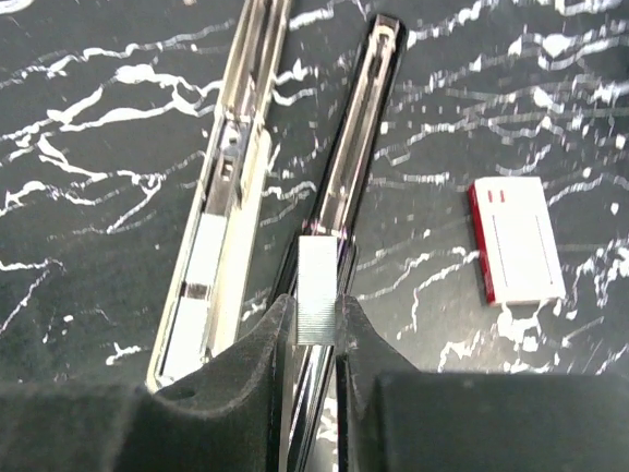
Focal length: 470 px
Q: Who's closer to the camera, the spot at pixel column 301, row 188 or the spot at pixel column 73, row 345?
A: The spot at pixel column 73, row 345
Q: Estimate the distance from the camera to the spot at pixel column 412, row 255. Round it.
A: Approximately 25 cm
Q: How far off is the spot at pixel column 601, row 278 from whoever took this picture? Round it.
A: Approximately 25 cm
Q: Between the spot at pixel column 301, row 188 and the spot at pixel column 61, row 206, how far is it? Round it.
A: Approximately 12 cm
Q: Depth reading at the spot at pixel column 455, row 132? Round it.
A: Approximately 28 cm
